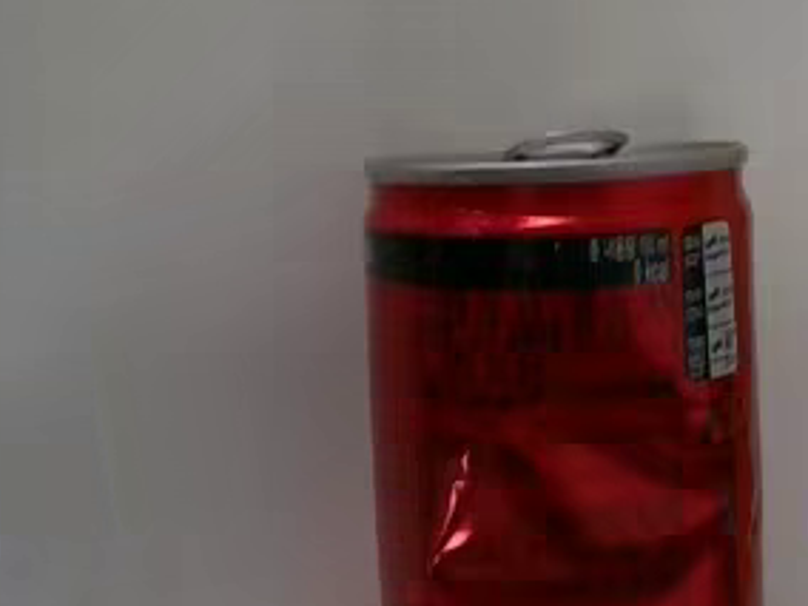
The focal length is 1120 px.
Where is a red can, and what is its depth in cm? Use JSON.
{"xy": [567, 485], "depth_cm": 13.1}
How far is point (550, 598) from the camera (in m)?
0.132
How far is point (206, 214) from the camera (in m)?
0.174
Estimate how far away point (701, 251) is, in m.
0.131
